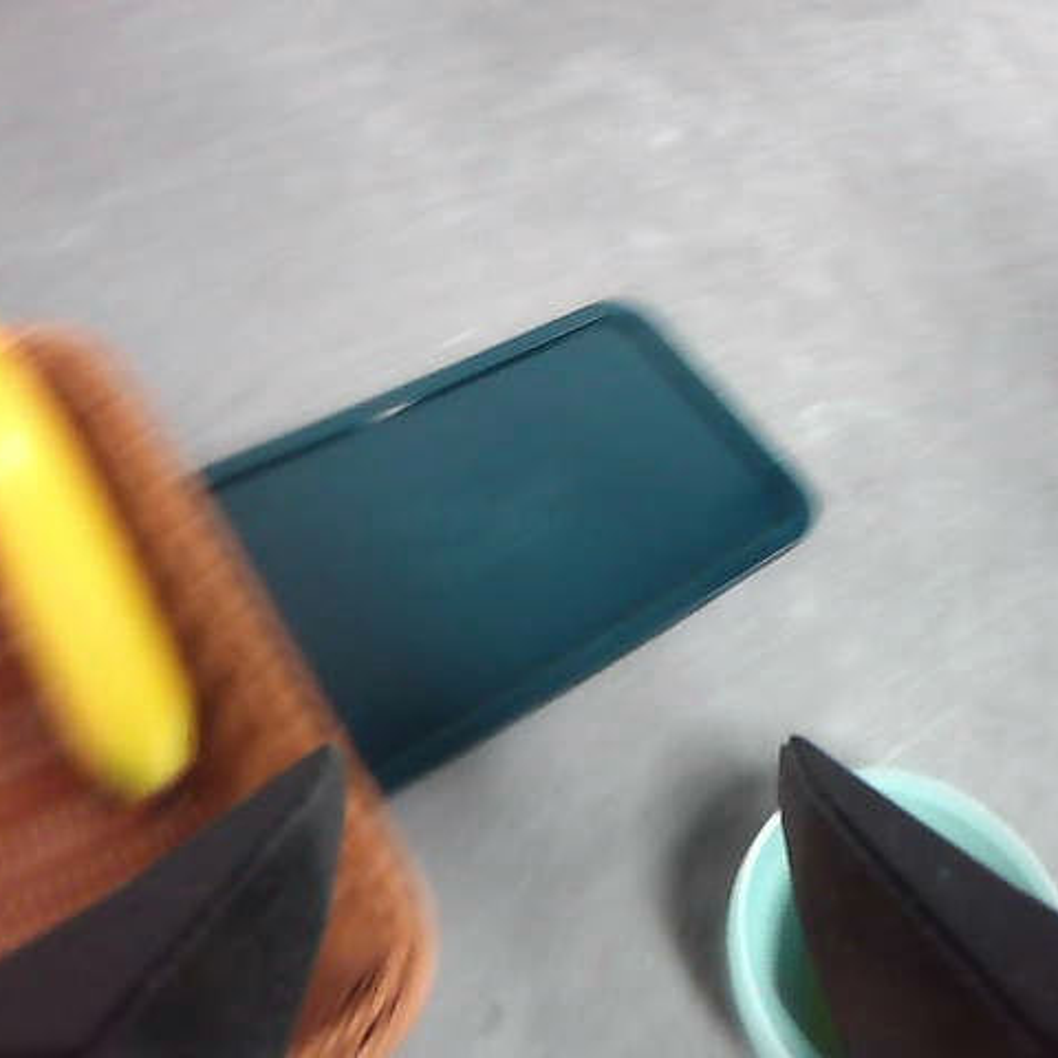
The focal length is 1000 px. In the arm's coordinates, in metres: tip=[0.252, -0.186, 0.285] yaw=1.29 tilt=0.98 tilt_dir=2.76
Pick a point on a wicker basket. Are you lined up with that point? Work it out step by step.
Wicker basket: pixel (3, 843)
Spot straight below the gripper: below the picture
Gap right in the picture ≈ -0.156 m
Gap up in the picture ≈ 0.063 m
Picture right, in the arm's axes = (cos(yaw), sin(yaw)) = (cos(1.29), sin(1.29)) = (0.277, 0.961)
Picture up, in the arm's axes = (-sin(yaw), cos(yaw)) = (-0.961, 0.277)
Move = gap right × picture right + gap up × picture up = -0.156 × (0.277, 0.961) + 0.063 × (-0.961, 0.277) = (-0.104, -0.132) m
New position = tip + move = (0.252, -0.186) + (-0.104, -0.132) = (0.148, -0.318) m
Length of the move = √((-0.104)² + (-0.132)²) = 0.168 m
Lined up (within 0.02 m)? 0.168 ≥ 0.02, so no
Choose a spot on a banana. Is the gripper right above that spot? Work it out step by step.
Banana: pixel (80, 607)
Spot straight below the gripper: below the picture
Gap right in the picture ≈ -0.138 m
Gap up in the picture ≈ 0.130 m
Picture right, in the arm's axes = (cos(yaw), sin(yaw)) = (cos(1.29), sin(1.29)) = (0.277, 0.961)
Picture up, in the arm's axes = (-sin(yaw), cos(yaw)) = (-0.961, 0.277)
Move = gap right × picture right + gap up × picture up = -0.138 × (0.277, 0.961) + 0.130 × (-0.961, 0.277) = (-0.163, -0.097) m
New position = tip + move = (0.252, -0.186) + (-0.163, -0.097) = (0.089, -0.283) m
Length of the move = √((-0.163)² + (-0.097)²) = 0.190 m
Lined up (within 0.02 m)? 0.190 ≥ 0.02, so no
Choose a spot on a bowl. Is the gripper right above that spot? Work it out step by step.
Bowl: pixel (776, 990)
Spot straight below the gripper: below the picture
Gap right in the picture ≈ 0.113 m
Gap up in the picture ≈ 0.026 m
Picture right, in the arm's axes = (cos(yaw), sin(yaw)) = (cos(1.29), sin(1.29)) = (0.277, 0.961)
Picture up, in the arm's axes = (-sin(yaw), cos(yaw)) = (-0.961, 0.277)
Move = gap right × picture right + gap up × picture up = 0.113 × (0.277, 0.961) + 0.026 × (-0.961, 0.277) = (0.006, 0.116) m
New position = tip + move = (0.252, -0.186) + (0.006, 0.116) = (0.258, -0.070) m
Length of the move = √(0.006² + 0.116²) = 0.116 m
Lined up (within 0.02 m)? 0.116 ≥ 0.02, so no
